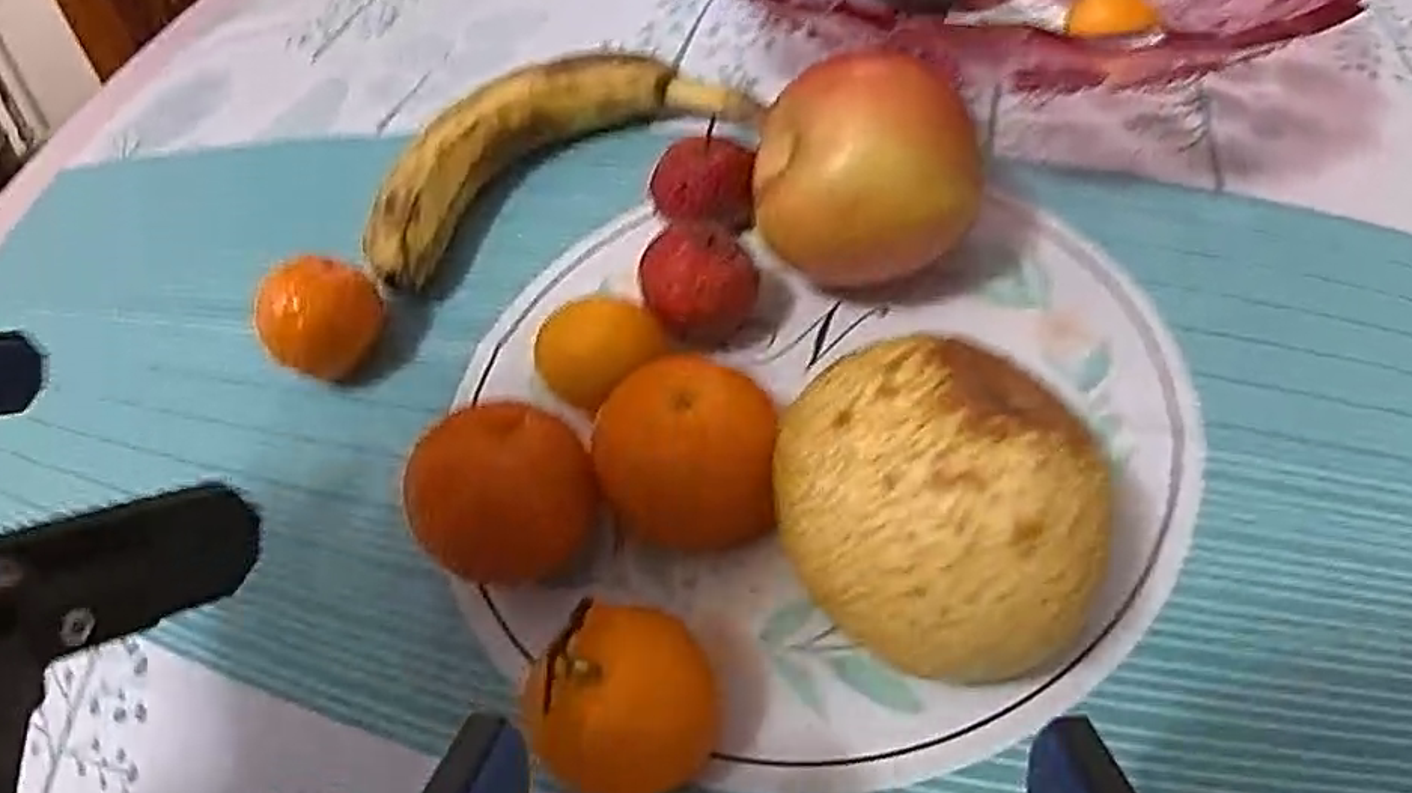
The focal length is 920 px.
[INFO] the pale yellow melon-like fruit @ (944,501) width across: 0.06 metres
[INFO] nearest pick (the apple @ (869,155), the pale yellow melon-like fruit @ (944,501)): the pale yellow melon-like fruit
